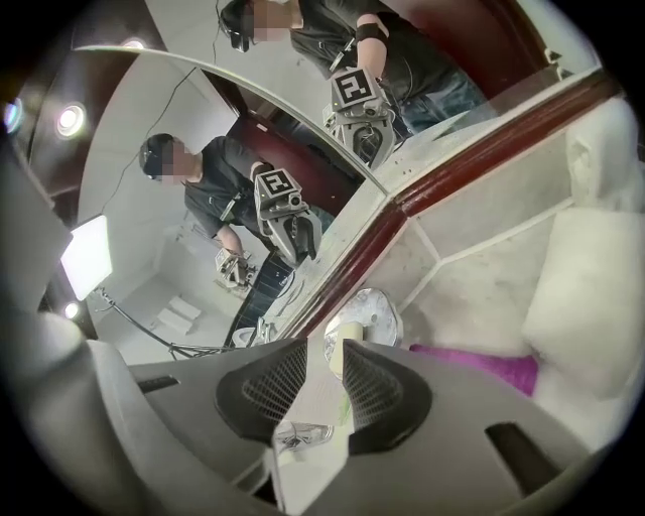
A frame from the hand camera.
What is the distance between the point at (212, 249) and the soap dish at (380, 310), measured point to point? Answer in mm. 2126
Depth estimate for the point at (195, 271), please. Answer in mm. 1516
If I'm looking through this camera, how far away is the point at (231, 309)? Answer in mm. 1781
